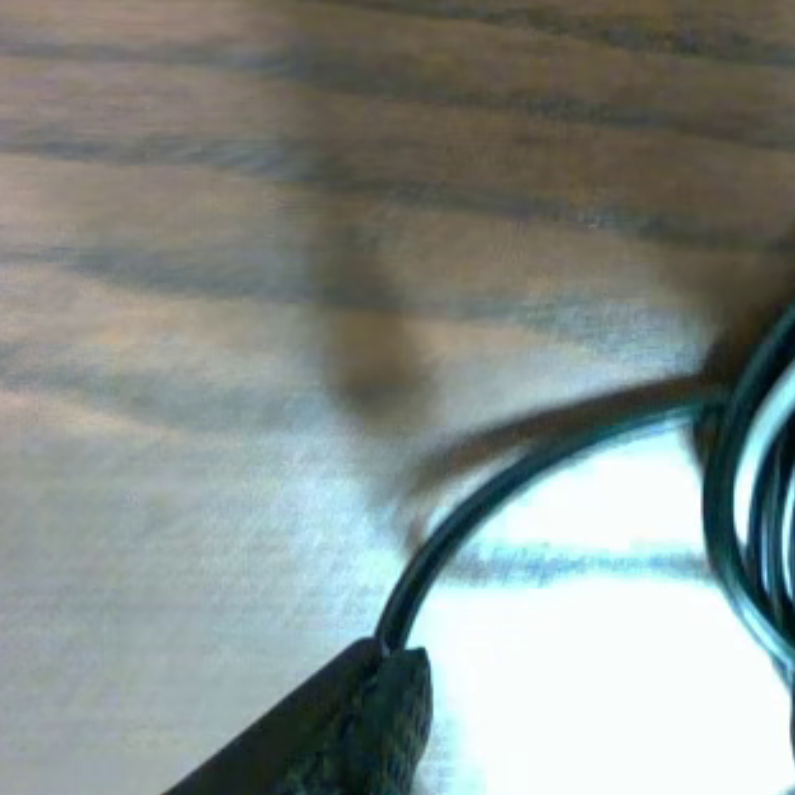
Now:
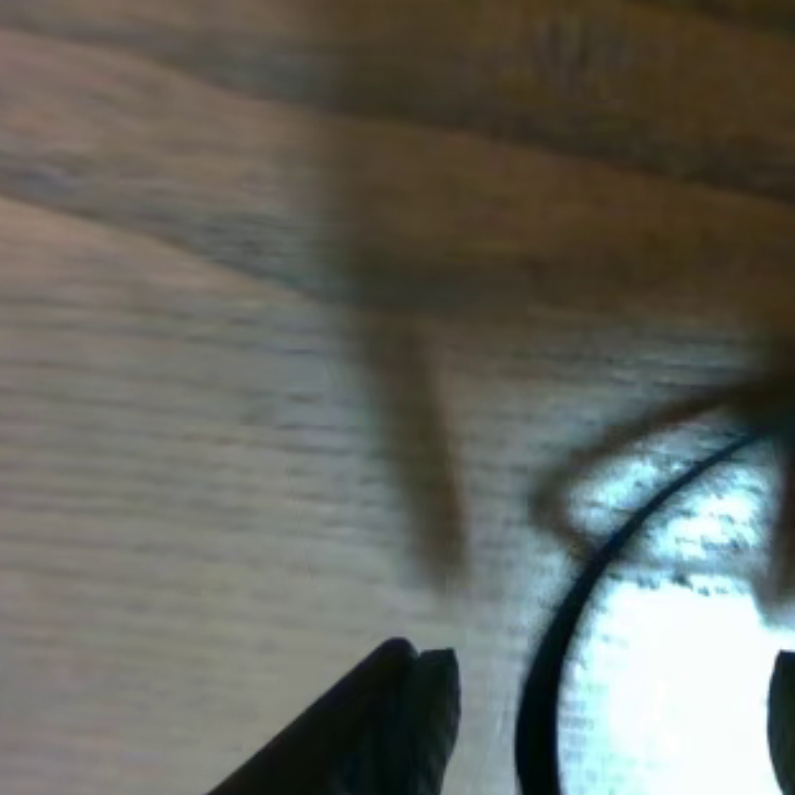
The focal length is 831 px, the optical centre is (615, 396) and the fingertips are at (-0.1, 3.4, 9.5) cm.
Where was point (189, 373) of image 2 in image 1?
[96, 500]
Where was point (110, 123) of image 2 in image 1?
[30, 317]
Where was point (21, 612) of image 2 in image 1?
out of view
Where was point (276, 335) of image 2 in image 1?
[166, 462]
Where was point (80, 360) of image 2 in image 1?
[6, 500]
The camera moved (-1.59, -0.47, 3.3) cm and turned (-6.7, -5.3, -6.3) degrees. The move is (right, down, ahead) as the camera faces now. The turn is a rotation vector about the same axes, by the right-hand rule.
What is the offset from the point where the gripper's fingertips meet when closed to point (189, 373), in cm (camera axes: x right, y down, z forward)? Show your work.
In image 1: (96, 500)
Lens distortion: small
With the camera's turn undone = (96, 500) rotated by (6.7, 5.3, 6.3) degrees = (196, 349)
Parallax in y = 349 - 373 = -24 px
Pixels from centre = 349 - 396 = -47 px
Depth = (focal length × move down - pixels from centre × move ahead) / parallax = (831 × (-0.47) - (-47) × 3.3) / (-24) = (-390.57 - (-155.1)) / (-24) = -235.47 / (-24) = 9.8 cm
Right of the camera = (x - centre x) × depth / focal length = (189 - 615) × 9.8 / 831 = -5.0 cm
Down from the camera = (y - centre y) × depth / focal length = (373 - 396) × 9.8 / 831 = -0.3 cm
Offset = (right, down, depth) - fingertips = (-5.0, -0.3, 9.8) - (-0.1, 3.4, 9.5) = (-4.9, -3.7, 0.3) cm
If I closed now, would that point be between the fingertips? no
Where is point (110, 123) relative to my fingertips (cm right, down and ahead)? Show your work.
In image 1: (30, 317)
Lens distortion: small
With the camera's turn undone = (30, 317) rotated by (6.7, 5.3, 6.3) degrees = (144, 167)
Parallax in y = 167 - 123 = 44 px
Pixels from centre = 167 - 396 = -229 px
Depth = (focal length × move down - pixels from centre × move ahead) / parallax = (831 × (-0.47) - (-229) × 3.3) / 44 = (-390.57 - (-755.7)) / 44 = 365.13 / 44 = 8.3 cm
Right of the camera = (x - centre x) × depth / focal length = (110 - 615) × 8.3 / 831 = -5.0 cm
Down from the camera = (y - centre y) × depth / focal length = (123 - 396) × 8.3 / 831 = -2.7 cm
Offset = (right, down, depth) - fingertips = (-5.0, -2.7, 8.3) - (-0.1, 3.4, 9.5) = (-4.9, -6.1, -1.2) cm
If I closed now, would that point be between the fingertips? no
